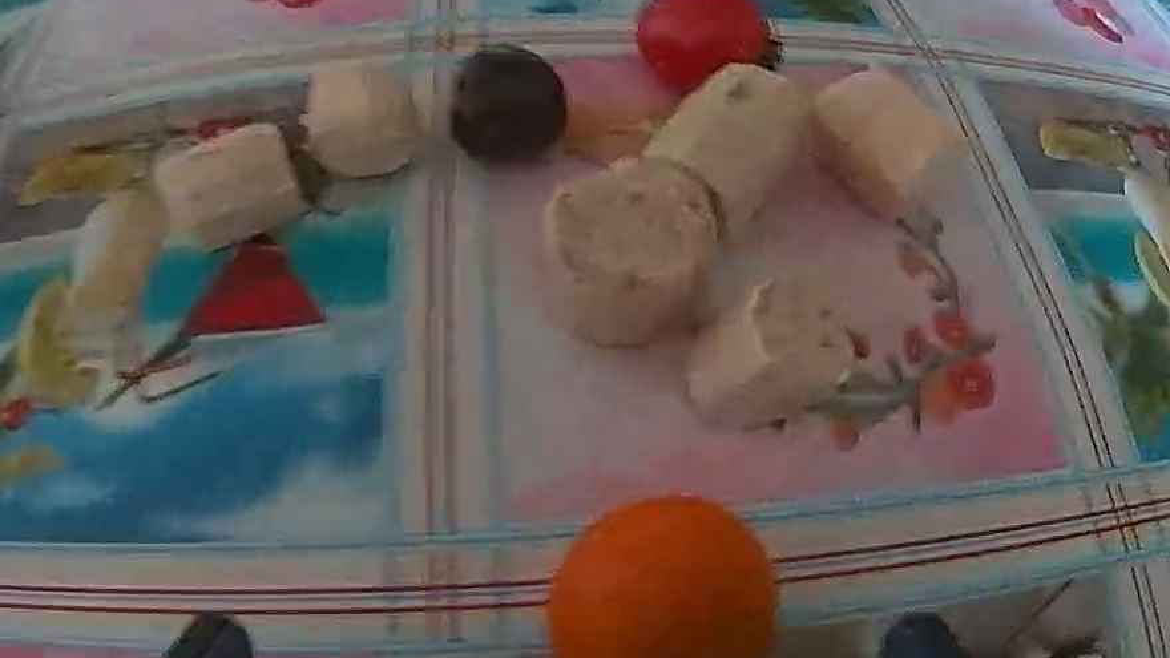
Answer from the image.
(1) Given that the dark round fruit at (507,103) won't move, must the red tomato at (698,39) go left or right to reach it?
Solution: left
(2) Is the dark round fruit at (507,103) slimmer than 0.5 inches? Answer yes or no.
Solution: no
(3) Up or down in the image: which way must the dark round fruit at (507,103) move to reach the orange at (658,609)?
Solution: down
